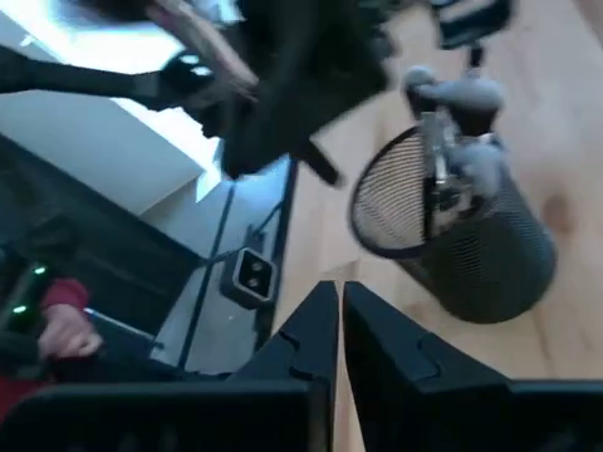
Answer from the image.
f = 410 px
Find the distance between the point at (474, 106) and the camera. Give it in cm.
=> approx. 20.1 cm
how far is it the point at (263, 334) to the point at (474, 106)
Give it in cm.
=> approx. 27.3 cm
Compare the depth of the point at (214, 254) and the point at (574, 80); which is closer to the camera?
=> the point at (574, 80)
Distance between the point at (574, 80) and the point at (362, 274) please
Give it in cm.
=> approx. 22.0 cm
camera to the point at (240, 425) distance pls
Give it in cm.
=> approx. 3.5 cm
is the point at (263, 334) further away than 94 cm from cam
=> no
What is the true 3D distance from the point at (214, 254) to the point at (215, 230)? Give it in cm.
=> approx. 21.4 cm
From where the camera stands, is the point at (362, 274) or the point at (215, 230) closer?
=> the point at (362, 274)
